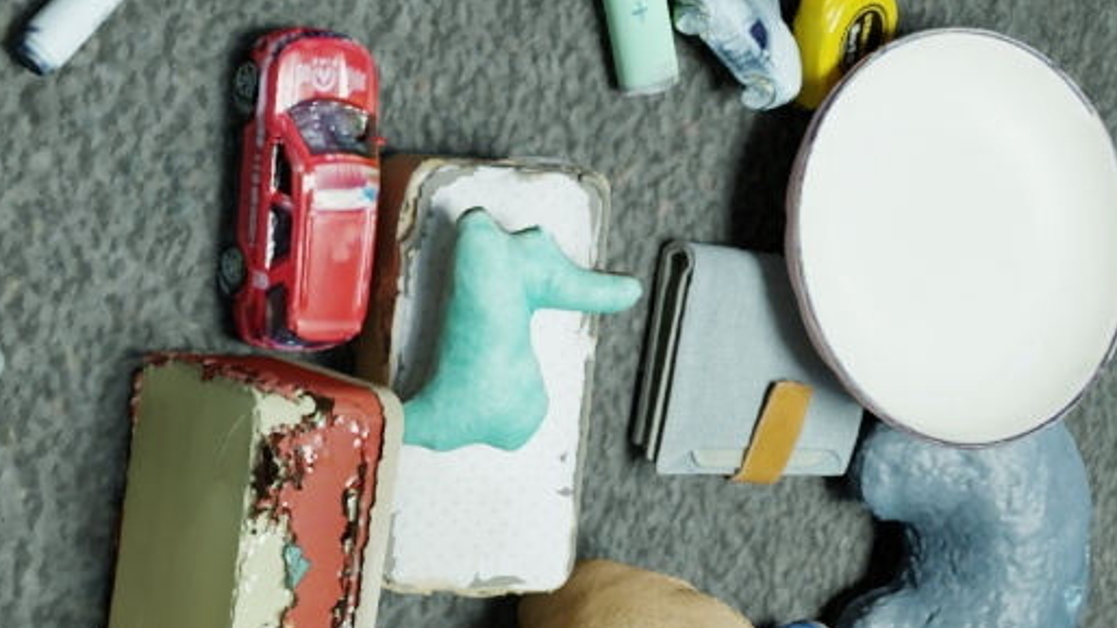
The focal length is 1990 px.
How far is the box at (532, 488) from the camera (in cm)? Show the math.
Edge pixels: (493, 161), (455, 596)
Physical size ≈ 16.9 cm
Size in pixels = sqrt((493 - 455)^2 + (596 - 161)^2) = 437 px
Depth = focal length * physical size / size in pixels = 1990 * 16.9 / 437 = 77.0 cm
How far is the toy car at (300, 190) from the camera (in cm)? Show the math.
Edge pixels: (313, 27), (290, 351)
Physical size ≈ 11.9 cm
Size in pixels = sqrt((313 - 290)^2 + (351 - 27)^2) = 325 px
Depth = focal length * physical size / size in pixels = 1990 * 11.9 / 325 = 72.9 cm
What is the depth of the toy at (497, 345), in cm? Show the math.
Edge pixels: (486, 210), (416, 446)
Physical size ≈ 9.0 cm
Size in pixels = sqrt((486 - 416)^2 + (446 - 210)^2) = 246 px
Depth = focal length * physical size / size in pixels = 1990 * 9.0 / 246 = 72.8 cm
